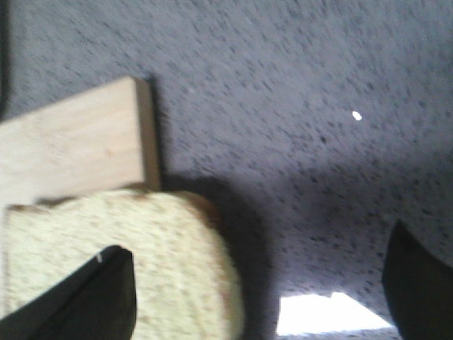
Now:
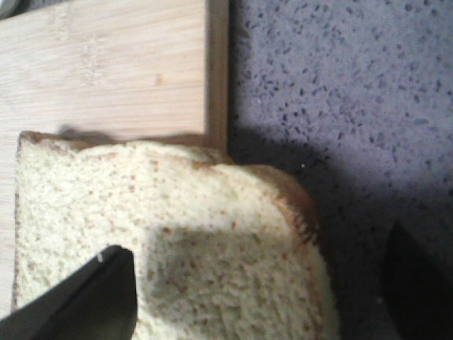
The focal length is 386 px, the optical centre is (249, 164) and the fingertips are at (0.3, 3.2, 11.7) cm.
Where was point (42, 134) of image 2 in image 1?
[24, 205]
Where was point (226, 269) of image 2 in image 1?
[163, 259]
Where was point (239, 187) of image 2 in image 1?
[165, 204]
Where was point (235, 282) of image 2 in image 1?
[169, 266]
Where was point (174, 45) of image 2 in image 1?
[116, 128]
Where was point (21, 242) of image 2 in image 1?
[10, 288]
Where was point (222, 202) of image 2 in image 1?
[155, 217]
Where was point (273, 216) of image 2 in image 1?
[187, 216]
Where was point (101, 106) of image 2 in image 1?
[65, 178]
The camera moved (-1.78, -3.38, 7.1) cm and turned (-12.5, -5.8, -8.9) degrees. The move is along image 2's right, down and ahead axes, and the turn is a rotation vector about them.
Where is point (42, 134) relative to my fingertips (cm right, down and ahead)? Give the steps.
In image 1: (24, 205)
Lens distortion: small
Corrected for the turn = (24, 205) rotated by (12.5, 5.8, 8.9) degrees = (75, 90)
Shift in y = 90 − 134 = -44 px
Pixels from centre = 90 − 164 = -74 px
Depth = (focal length × move down − pixels from centre × move ahead) / shift = (386 × (-3.38) − (-74) × 7.1) / (-44) = (-1304.68 − (-525.4)) / (-44) = -779.28 / (-44) = 17.7 cm
Right of the camera ≈ -9.4 cm
Down from the camera ≈ -1.3 cm
From the fingertips = (right, down, depth) − fingertips = (-9.4, -1.3, 17.7) − (0.3, 3.2, 11.7) = (-9.7, -4.5, 6.0) cm
Between the fingers? no
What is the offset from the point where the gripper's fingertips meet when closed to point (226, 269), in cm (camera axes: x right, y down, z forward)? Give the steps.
In image 1: (163, 259)
Lens distortion: small
Corrected for the turn = (163, 259) rotated by (12.5, 5.8, 8.9) degrees = (198, 162)
Shift in y = 162 − 269 = -107 px
Pixels from centre = 162 − 164 = -2 px
Depth = (focal length × move down − pixels from centre × move ahead) / shift = (386 × (-3.38) − (-2) × 7.1) / (-107) = (-1304.68 − (-14.2)) / (-107) = -1290.48 / (-107) = 12.1 cm
Right of the camera = (x − centre x) × depth / focal length = (226 − 249) × 12.1 / 386 = -0.7 cm
Down from the camera = (y − centre y) × depth / focal length = (269 − 164) × 12.1 / 386 = 3.3 cm
From the fingertips = (right, down, depth) − fingertips = (-0.7, 3.3, 12.1) − (0.3, 3.2, 11.7) = (-1.0, 0.1, 0.4) cm
Between the fingers? yes
